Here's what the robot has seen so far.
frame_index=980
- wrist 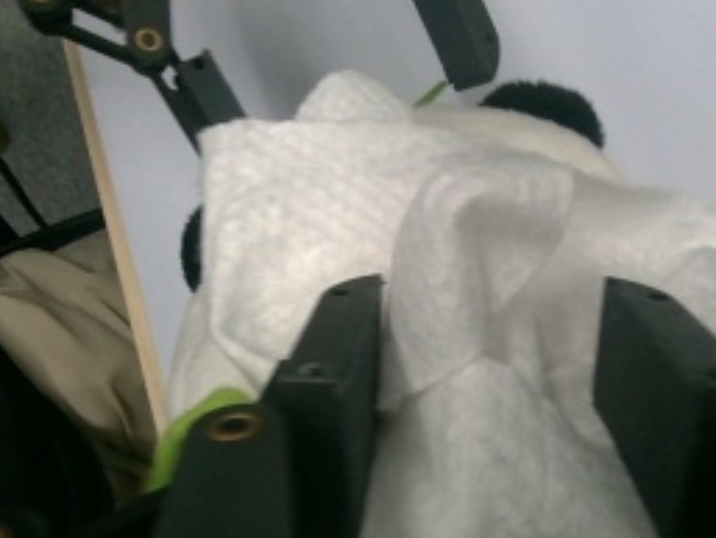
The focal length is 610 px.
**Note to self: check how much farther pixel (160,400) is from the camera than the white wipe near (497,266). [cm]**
12.8 cm

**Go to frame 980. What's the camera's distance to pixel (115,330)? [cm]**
37.3 cm

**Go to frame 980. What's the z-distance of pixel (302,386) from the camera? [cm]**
7.2 cm

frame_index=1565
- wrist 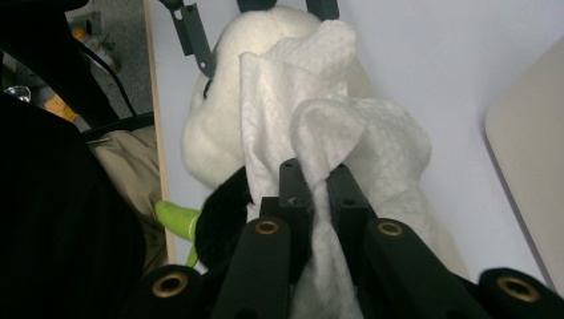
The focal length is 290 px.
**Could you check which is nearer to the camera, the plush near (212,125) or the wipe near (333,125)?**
The wipe

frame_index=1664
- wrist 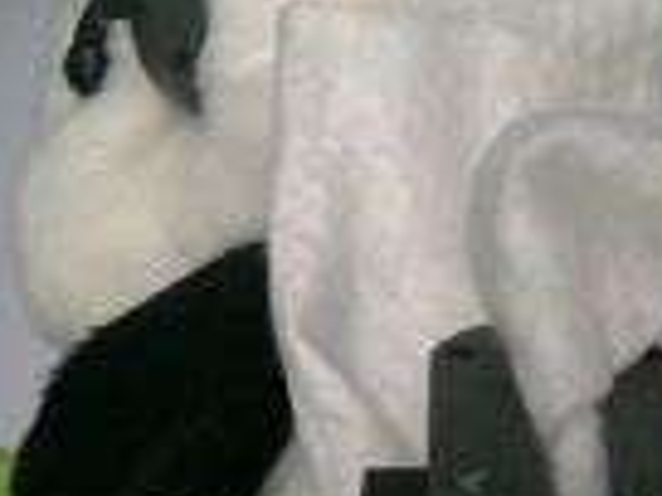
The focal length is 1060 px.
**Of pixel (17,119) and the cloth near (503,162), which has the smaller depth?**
The cloth near (503,162)

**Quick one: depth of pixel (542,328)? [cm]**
9.3 cm

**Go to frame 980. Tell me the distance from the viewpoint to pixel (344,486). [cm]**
7.4 cm

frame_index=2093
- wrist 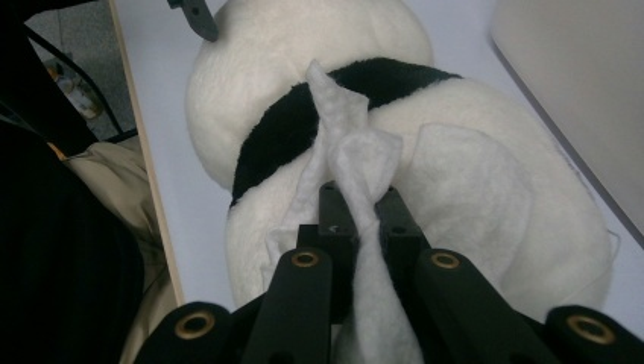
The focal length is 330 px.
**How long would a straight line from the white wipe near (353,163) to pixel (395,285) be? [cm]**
3.7 cm

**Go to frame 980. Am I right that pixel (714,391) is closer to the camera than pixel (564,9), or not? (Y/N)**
Y

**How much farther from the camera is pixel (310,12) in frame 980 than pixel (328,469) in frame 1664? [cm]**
19.7 cm

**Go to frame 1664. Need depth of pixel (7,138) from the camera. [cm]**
31.7 cm

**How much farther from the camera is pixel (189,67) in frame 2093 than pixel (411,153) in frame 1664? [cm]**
17.5 cm

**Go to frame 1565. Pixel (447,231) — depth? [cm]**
22.6 cm

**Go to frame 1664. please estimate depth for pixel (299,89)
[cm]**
11.9 cm

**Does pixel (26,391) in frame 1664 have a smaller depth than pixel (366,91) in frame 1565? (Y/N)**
N

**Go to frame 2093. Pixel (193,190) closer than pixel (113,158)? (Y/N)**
Y

